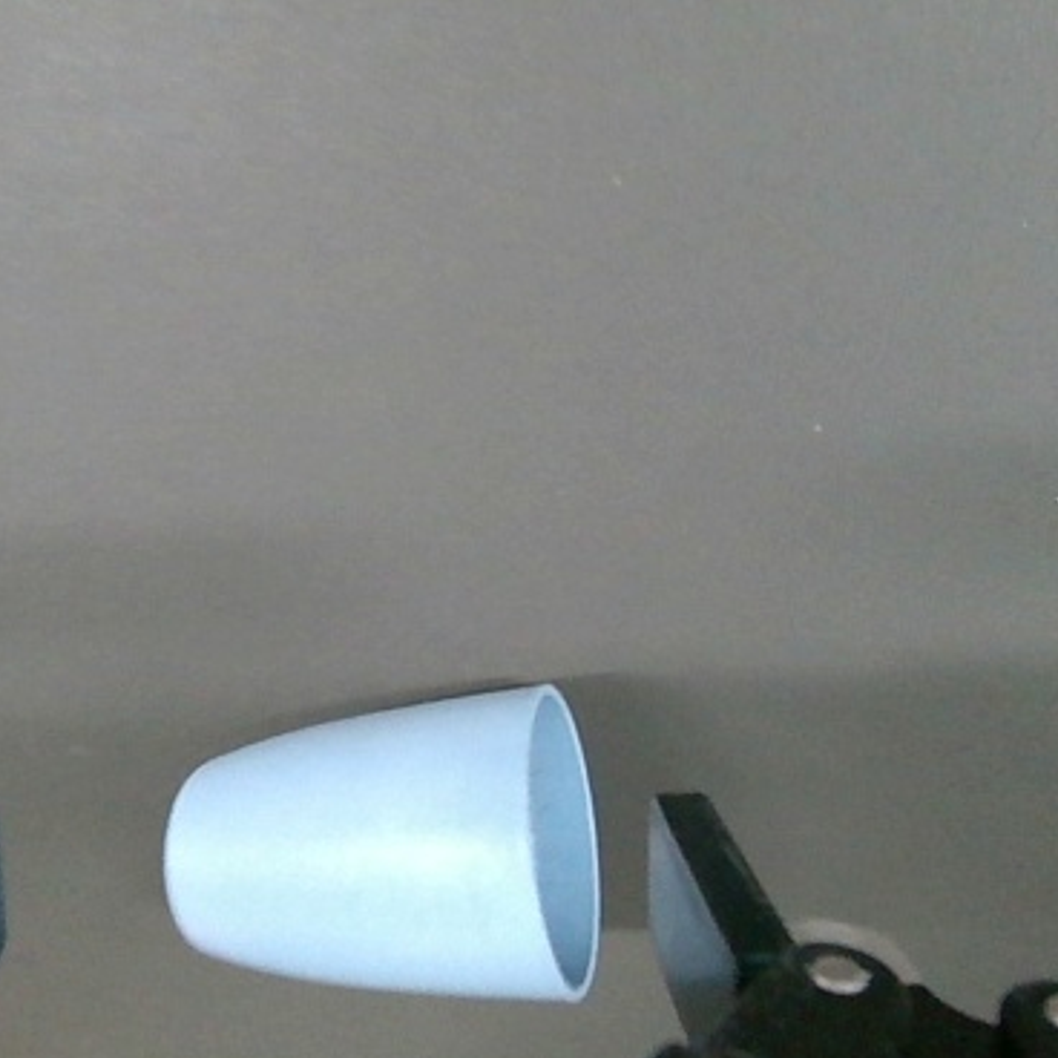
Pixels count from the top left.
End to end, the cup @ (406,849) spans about 12cm.
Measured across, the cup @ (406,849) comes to 7cm.
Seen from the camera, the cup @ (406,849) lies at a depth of 27cm.
